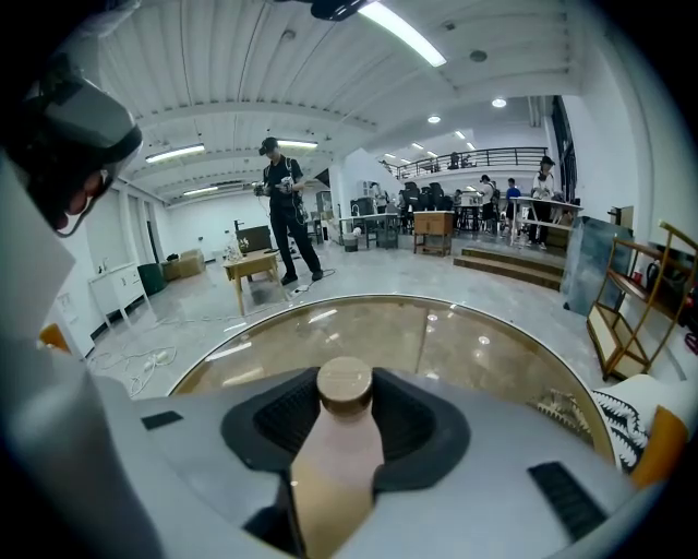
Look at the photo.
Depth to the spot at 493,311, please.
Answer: 97 centimetres
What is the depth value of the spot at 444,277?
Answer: 167 centimetres
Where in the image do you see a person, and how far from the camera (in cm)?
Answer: 287,207, 164 centimetres
